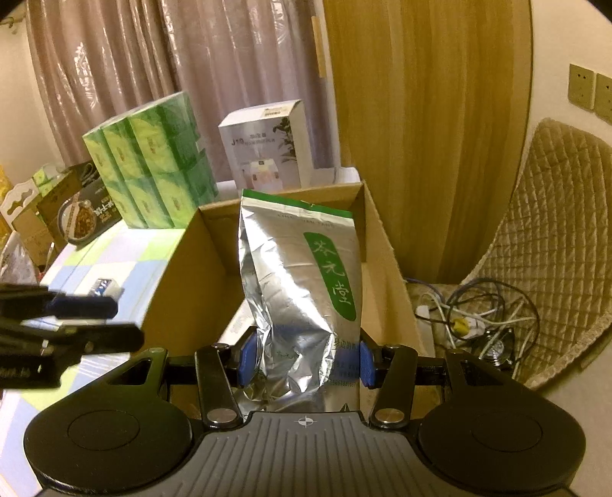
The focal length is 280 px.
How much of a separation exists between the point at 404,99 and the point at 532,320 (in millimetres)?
547

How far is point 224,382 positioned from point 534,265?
658 mm

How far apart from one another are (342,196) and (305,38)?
1.164 metres

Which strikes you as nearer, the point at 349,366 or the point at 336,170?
the point at 349,366

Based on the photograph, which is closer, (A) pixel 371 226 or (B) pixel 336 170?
(A) pixel 371 226

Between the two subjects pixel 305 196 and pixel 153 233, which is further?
pixel 153 233

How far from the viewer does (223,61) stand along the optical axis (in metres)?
1.090

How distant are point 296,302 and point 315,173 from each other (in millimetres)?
558

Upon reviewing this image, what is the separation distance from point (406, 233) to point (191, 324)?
631 mm

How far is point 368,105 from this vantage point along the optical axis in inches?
20.69

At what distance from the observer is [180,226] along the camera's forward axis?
0.544 m

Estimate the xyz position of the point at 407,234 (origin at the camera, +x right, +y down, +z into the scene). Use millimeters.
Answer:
(286, -82, 754)

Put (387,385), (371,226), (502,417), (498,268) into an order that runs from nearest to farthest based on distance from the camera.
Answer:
(502,417) < (387,385) < (371,226) < (498,268)

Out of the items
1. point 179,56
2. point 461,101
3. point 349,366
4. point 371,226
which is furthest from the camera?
point 179,56

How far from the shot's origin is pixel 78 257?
0.546 metres

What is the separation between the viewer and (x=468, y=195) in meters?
0.655

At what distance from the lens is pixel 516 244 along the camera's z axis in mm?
543

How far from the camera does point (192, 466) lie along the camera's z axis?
0.040 meters

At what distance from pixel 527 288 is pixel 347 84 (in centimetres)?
58.5

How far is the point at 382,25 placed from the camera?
1.312ft

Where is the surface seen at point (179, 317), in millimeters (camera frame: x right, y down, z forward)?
(-126, 54, 266)

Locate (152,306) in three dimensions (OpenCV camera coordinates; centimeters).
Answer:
(-13.3, 3.6, 22.4)

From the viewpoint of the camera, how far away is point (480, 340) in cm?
53.5
